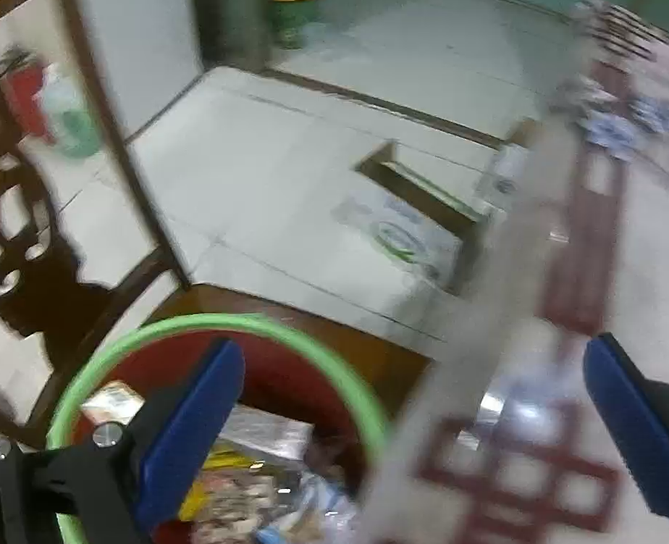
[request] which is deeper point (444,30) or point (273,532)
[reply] point (444,30)
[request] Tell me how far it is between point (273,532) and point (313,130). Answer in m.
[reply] about 1.301 m
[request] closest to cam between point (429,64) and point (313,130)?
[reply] point (313,130)
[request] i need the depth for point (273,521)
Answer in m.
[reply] about 0.374 m
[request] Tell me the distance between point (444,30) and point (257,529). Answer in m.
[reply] about 2.120 m
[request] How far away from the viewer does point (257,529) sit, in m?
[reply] about 0.360 m
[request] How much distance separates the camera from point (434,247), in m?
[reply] about 1.031 m
